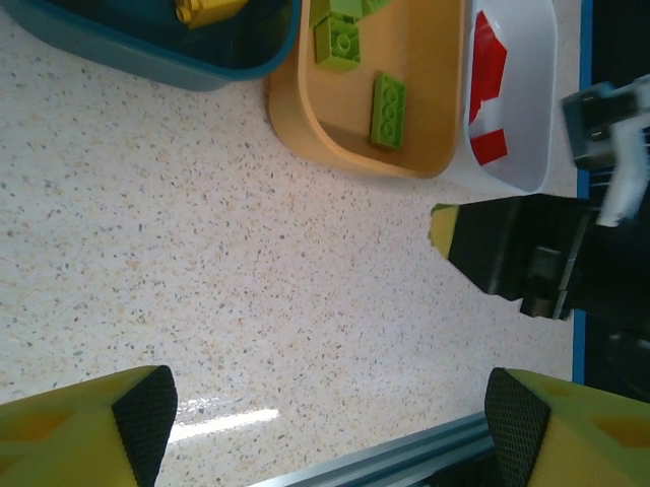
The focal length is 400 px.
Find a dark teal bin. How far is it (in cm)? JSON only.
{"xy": [247, 43], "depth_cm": 27.7}
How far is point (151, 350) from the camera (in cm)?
25.4
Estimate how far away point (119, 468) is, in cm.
7.1
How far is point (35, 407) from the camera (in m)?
0.07
